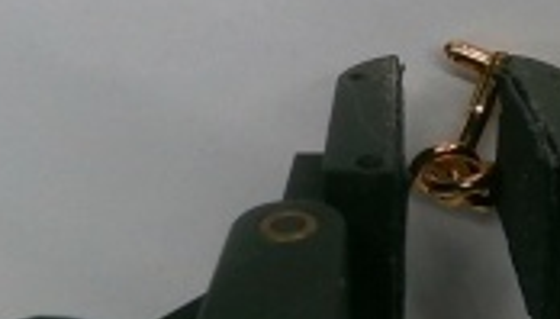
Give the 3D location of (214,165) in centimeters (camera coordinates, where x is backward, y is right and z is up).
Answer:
(-11.7, -1.0, -0.1)

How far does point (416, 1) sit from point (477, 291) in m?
0.047

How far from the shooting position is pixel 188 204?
11.8cm

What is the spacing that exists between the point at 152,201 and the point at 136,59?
0.024m

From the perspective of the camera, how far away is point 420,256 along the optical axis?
0.356 ft

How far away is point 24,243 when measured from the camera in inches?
4.88

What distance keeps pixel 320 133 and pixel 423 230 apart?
0.074 ft

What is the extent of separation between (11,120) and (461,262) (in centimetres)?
7.8

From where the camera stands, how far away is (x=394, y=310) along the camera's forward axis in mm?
77

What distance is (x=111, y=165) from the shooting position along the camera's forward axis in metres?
0.121

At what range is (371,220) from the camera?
0.074 meters

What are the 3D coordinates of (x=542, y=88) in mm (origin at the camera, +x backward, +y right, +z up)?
(-81, 32, 8)

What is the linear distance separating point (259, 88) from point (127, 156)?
24 millimetres

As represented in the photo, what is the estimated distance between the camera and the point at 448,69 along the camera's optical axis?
109mm

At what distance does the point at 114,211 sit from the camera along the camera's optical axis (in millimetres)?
121

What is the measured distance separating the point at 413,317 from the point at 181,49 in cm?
5.7

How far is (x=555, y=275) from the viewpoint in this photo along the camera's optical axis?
72 millimetres

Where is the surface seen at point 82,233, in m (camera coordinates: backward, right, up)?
(-0.122, -0.031, -0.012)
